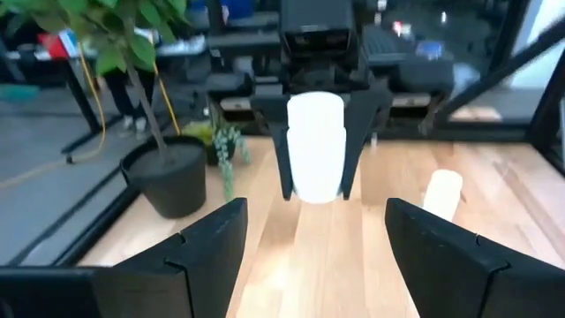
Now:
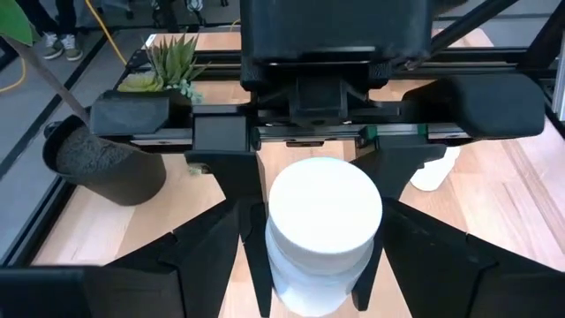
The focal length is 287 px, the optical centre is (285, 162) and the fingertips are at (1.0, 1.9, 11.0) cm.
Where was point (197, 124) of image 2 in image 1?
[256, 88]
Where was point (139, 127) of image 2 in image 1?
[227, 86]
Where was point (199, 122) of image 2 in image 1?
[258, 87]
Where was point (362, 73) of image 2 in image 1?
[342, 58]
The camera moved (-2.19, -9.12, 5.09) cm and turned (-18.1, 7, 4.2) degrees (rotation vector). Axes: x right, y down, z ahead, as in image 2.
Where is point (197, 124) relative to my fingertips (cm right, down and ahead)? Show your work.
Same point in image 1: (256, 88)
Lens distortion: small
Corrected for the turn = (256, 88) rotated by (18.1, -7, -4.2) degrees = (202, -20)
Shift in y = -20 - 124 = -144 px
Pixels from centre = -20 - 162 = -182 px
Depth = (focal length × move down - pixels from centre × move ahead) / shift = (287 × (-9.12) - (-182) × 5.09) / (-144) = (-2617.44 - (-926.38)) / (-144) = -1691.06 / (-144) = 11.7 cm
Right of the camera = (x - centre x) × depth / focal length = (197 - 285) × 11.7 / 287 = -3.6 cm
Down from the camera = (y - centre y) × depth / focal length = (124 - 162) × 11.7 / 287 = -1.5 cm
From the fingertips = (right, down, depth) - fingertips = (-3.6, -1.5, 11.7) - (1.0, 1.9, 11.0) = (-4.6, -3.4, 0.7) cm
Between the fingers? no
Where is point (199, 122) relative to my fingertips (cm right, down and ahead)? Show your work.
Same point in image 1: (258, 87)
Lens distortion: small
Corrected for the turn = (258, 87) rotated by (18.1, -7, -4.2) degrees = (205, -22)
Shift in y = -22 - 122 = -144 px
Pixels from centre = -22 - 162 = -184 px
Depth = (focal length × move down - pixels from centre × move ahead) / shift = (287 × (-9.12) - (-184) × 5.09) / (-144) = (-2617.44 - (-936.56)) / (-144) = -1680.88 / (-144) = 11.7 cm
Right of the camera = (x - centre x) × depth / focal length = (199 - 285) × 11.7 / 287 = -3.5 cm
Down from the camera = (y - centre y) × depth / focal length = (122 - 162) × 11.7 / 287 = -1.6 cm
From the fingertips = (right, down, depth) - fingertips = (-3.5, -1.6, 11.7) - (1.0, 1.9, 11.0) = (-4.5, -3.5, 0.7) cm
Between the fingers? no
